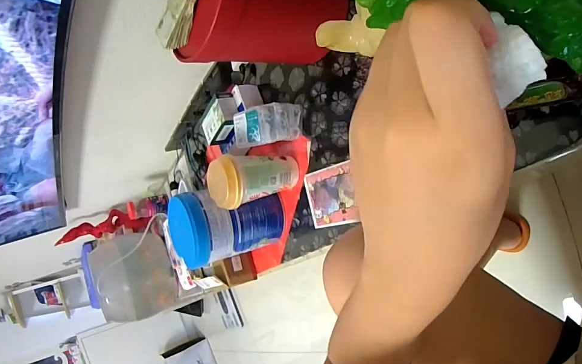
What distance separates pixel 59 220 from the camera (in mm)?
1018

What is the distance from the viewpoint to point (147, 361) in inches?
82.02

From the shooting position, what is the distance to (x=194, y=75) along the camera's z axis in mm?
759

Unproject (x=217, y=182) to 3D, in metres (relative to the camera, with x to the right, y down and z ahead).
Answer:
(-0.110, -0.001, 0.545)

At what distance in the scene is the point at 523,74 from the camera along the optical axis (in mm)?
113

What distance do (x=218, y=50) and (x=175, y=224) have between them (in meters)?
0.313

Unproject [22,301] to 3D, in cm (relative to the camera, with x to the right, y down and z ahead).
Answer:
(-181.4, 67.2, 188.4)

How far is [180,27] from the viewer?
43.0cm

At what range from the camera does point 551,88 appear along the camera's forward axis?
230 mm

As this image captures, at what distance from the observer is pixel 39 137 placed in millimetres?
599

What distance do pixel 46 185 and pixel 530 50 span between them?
0.973 meters

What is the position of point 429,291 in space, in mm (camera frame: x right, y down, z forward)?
(65, 52, 162)

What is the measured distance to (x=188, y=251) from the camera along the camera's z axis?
22.83 inches

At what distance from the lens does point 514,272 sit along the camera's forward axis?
656 mm
